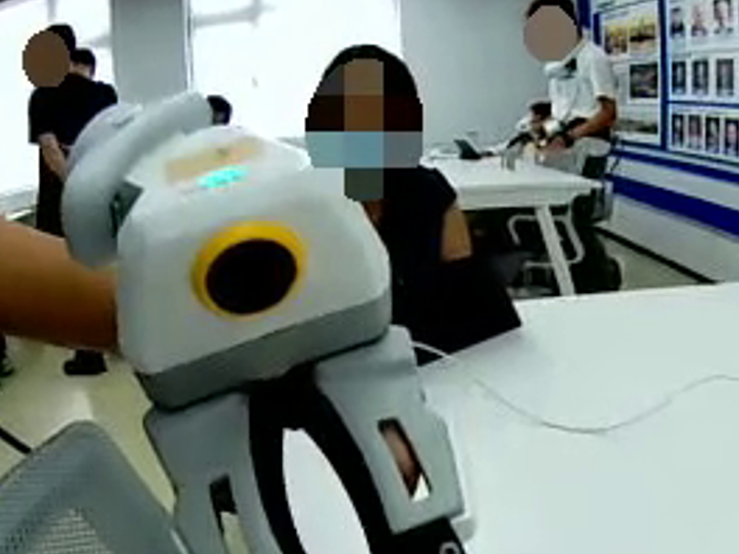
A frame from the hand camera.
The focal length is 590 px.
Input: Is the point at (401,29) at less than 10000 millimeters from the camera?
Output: yep
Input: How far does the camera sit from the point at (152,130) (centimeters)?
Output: approx. 15.7 centimeters
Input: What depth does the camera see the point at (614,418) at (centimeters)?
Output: approx. 52.1 centimeters
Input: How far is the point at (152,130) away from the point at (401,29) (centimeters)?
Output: approx. 469.7 centimeters
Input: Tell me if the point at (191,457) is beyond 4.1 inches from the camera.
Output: yep
